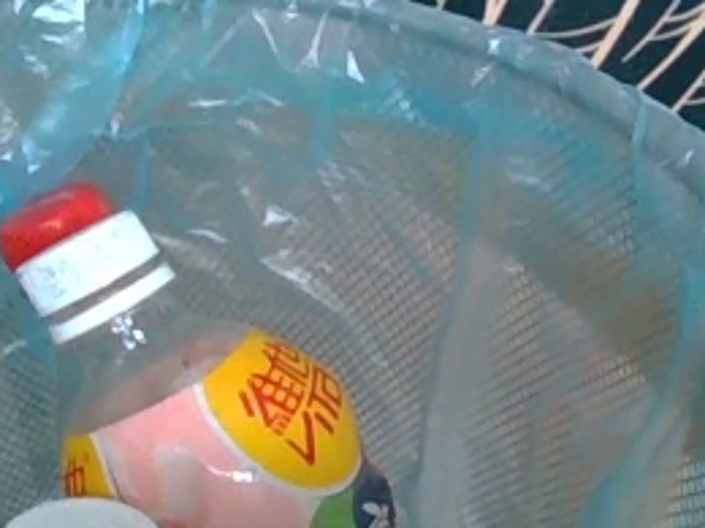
Question: What depth would a depth sensor at the camera report for the bin at (649, 421)?
Answer: Approx. 9.3 inches

Question: Find the depth of point (652, 242).
Answer: Approx. 9.1 inches

Question: Guess how far point (14, 377) is from the lens.
Answer: Approx. 13.4 inches

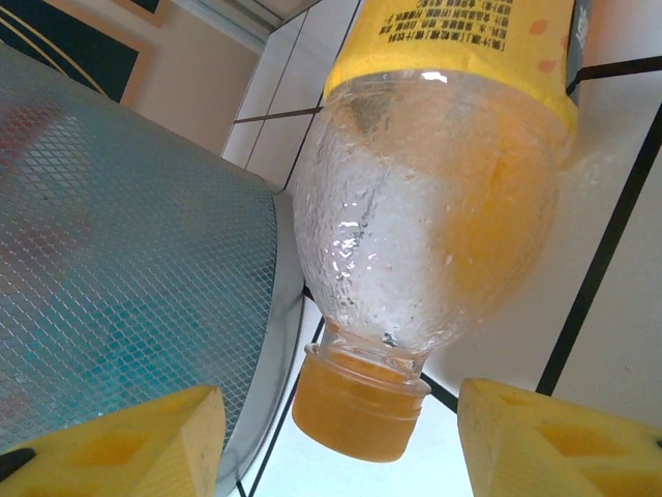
Question: What depth would a depth sensor at the camera report for point (111, 130)?
Answer: Approx. 7.1 inches

Question: Find the depth of the orange cap at (361, 409).
Answer: Approx. 3.1 inches

Question: Guess how far point (23, 358) is from the lens.
Answer: Approx. 5.4 inches

